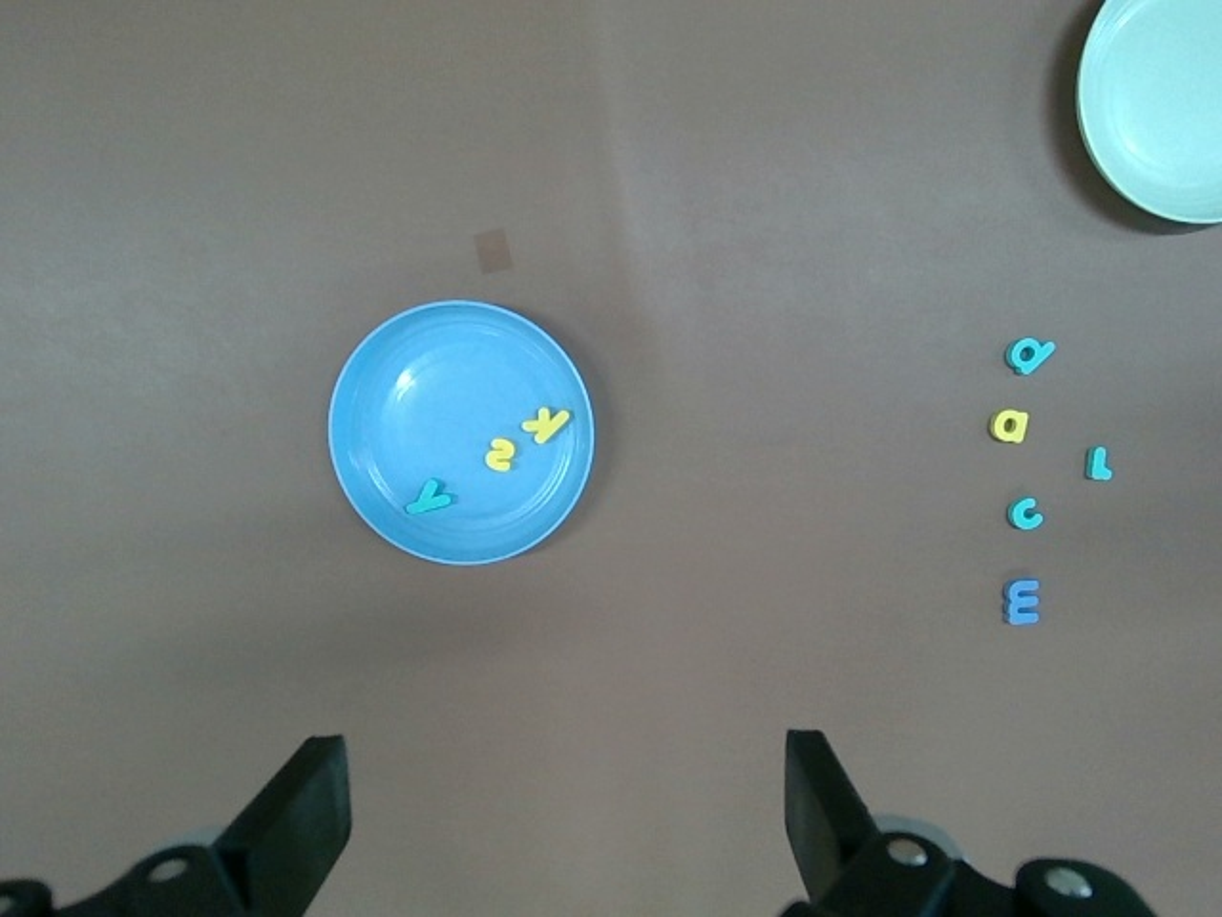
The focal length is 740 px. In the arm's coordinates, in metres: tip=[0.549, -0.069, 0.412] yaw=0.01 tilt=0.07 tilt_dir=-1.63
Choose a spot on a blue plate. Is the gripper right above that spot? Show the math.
Blue plate: pixel (409, 409)
Where the gripper would land: (606, 460)
Error right in the image ≈ -0.150 m
Error up in the image ≈ 0.043 m
Image right, in the arm's axes = (cos(yaw), sin(yaw)) = (cos(0.01), sin(0.01)) = (1.000, 0.010)
Image up, in the arm's axes = (-sin(yaw), cos(yaw)) = (-0.010, 1.000)
Move = error right × image right + error up × image up = -0.150 × (1.000, 0.010) + 0.043 × (-0.010, 1.000) = (-0.150, 0.041) m
New position = tip + move = (0.549, -0.069) + (-0.150, 0.041) = (0.399, -0.028) m
Length of the move = √((-0.150)² + 0.041²) = 0.156 m
Lined up (within 0.02 m)? 0.156 ≥ 0.02, so no
